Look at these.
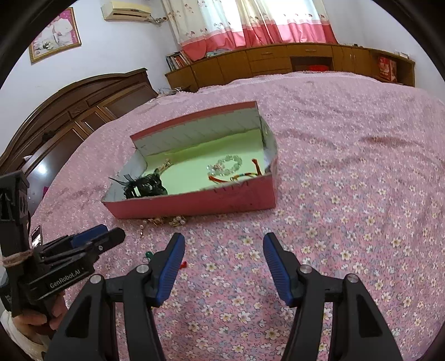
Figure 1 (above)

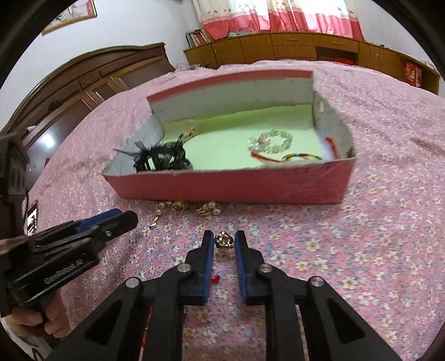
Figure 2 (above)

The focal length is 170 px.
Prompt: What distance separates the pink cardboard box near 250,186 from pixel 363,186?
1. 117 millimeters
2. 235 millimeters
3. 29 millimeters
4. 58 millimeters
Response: 1.

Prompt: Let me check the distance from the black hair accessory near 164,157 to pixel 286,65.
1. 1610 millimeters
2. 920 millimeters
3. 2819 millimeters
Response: 2.

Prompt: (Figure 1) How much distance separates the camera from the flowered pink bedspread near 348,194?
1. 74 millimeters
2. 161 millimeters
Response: 2.

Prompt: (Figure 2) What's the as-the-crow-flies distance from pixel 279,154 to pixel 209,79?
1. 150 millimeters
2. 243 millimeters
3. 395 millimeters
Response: 1.

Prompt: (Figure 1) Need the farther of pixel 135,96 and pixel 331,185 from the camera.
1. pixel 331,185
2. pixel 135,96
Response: 2.

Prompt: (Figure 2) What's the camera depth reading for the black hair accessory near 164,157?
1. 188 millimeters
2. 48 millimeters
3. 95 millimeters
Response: 1.

